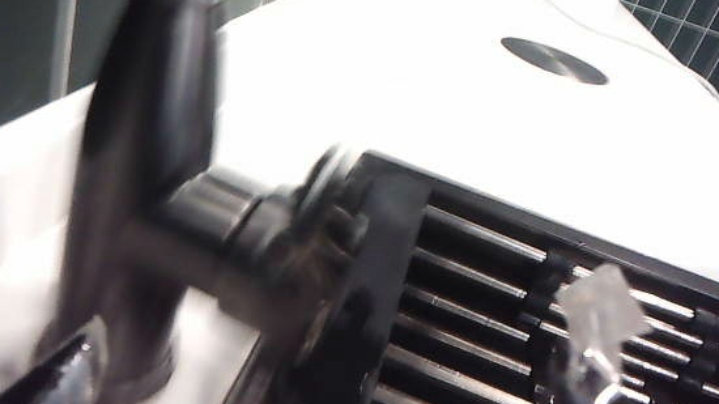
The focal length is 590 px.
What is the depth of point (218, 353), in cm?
23.8
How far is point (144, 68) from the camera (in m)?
0.16
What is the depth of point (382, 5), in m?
0.86
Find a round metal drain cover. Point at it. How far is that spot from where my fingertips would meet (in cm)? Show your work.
Where the fingertips would meet: at (319, 359), depth: about 9.5 cm
Round metal drain cover: at (541, 55), depth: about 88.5 cm
Ahead = object depth - fingertip depth = 88.5 - 9.5 = 79.0 cm
Right of the fingertips: about 25.5 cm
Down from the fingertips: about -13.7 cm
Total distance = sqrt(ahead^2 + right^2 + down^2) = sqrt(79.0^2 + 25.5^2 + (-13.7)^2) = 84.1 cm
